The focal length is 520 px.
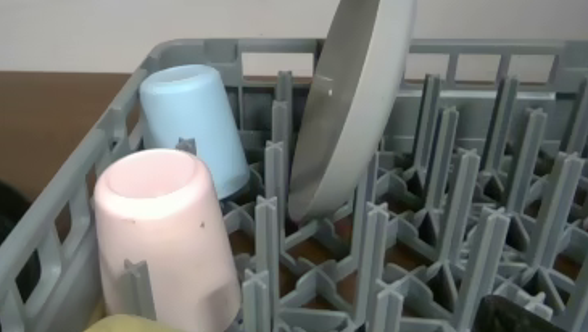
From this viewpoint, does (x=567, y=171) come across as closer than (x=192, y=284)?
No

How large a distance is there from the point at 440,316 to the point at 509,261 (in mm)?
69

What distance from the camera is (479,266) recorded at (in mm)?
283

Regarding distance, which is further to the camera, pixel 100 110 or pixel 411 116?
pixel 100 110

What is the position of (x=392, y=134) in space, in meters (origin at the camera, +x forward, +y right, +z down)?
(0.463, 0.082, -0.028)

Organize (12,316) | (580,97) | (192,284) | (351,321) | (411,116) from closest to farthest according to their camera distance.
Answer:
(12,316) < (192,284) < (351,321) < (580,97) < (411,116)

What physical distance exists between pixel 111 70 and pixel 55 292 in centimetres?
43.6

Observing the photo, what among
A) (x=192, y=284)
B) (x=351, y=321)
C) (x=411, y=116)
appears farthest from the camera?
(x=411, y=116)

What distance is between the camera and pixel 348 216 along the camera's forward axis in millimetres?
379

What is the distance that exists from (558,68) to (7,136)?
488 millimetres

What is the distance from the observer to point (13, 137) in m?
0.49

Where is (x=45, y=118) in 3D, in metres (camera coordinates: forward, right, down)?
(0.523, -0.263, -0.050)

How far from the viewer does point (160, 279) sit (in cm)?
24.1

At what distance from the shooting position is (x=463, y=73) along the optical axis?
60.1cm

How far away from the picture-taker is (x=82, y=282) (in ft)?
0.90

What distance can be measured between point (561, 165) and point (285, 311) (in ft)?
0.56

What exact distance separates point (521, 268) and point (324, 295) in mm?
121

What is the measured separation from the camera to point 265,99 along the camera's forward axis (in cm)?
44.9

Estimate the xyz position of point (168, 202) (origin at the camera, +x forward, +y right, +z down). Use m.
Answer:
(0.237, -0.058, 0.017)

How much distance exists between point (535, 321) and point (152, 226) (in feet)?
0.58

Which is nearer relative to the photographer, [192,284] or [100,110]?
[192,284]

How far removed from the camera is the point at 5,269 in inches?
8.20

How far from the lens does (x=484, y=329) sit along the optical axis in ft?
0.33
